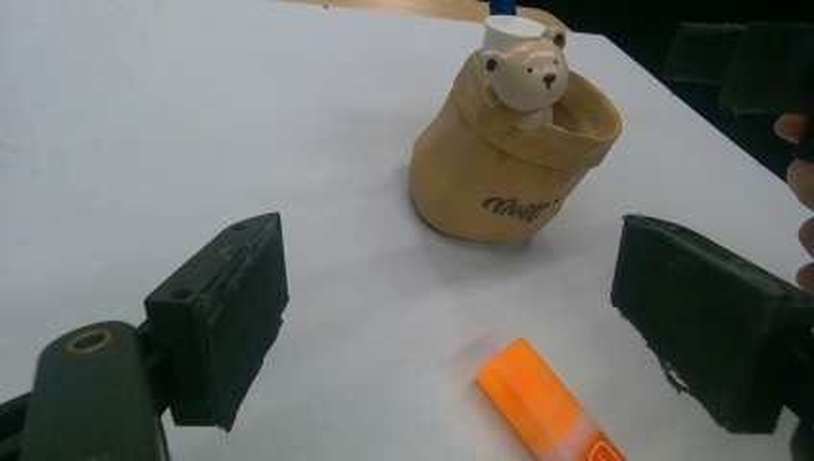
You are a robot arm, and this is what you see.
I'd like to know the width of the tan bear-shaped pen holder at (525, 129). In metres, please.
0.072
How far is the tan bear-shaped pen holder at (525, 129) from where the picture was taken in metres?
0.167
